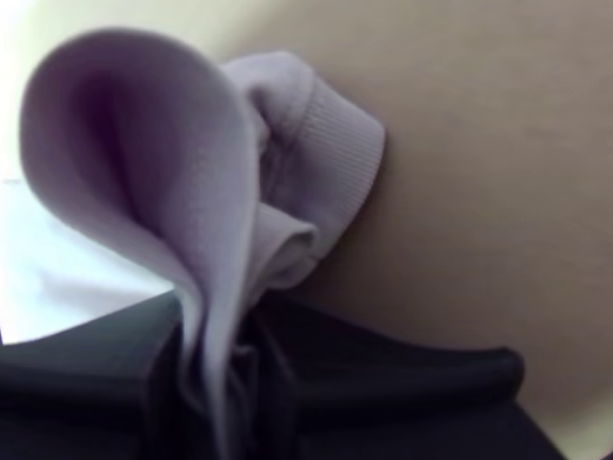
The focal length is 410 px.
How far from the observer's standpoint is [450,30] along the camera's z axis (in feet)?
0.232

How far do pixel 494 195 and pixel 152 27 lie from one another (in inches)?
5.34

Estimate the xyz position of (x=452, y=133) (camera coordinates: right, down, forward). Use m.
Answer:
(0.029, -0.018, 0.075)

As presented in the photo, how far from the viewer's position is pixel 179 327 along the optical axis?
70 mm

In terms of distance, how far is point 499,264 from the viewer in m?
0.072

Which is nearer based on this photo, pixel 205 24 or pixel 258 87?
pixel 258 87

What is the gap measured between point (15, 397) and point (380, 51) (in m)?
0.088

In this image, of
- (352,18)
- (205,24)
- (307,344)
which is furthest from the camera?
(205,24)

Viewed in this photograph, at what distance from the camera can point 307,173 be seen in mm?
84

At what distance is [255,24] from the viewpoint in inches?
3.97

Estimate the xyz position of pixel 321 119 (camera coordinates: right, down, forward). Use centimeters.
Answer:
(0.3, -2.2, 7.9)

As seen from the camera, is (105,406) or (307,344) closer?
(105,406)

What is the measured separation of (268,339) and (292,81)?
0.050m

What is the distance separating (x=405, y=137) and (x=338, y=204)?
20mm

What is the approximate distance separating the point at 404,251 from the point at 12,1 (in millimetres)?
454

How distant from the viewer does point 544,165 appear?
6.5 cm

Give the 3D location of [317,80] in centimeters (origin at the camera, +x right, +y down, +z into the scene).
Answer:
(0.3, -3.0, 7.9)

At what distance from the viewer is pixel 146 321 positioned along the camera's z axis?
0.219 feet

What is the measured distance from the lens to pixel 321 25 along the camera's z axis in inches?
3.50

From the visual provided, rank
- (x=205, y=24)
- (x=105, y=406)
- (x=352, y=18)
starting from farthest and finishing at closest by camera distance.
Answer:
(x=205, y=24)
(x=352, y=18)
(x=105, y=406)

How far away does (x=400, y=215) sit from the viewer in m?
0.085

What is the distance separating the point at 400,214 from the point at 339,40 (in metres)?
0.042

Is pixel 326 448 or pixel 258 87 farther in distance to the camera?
pixel 258 87
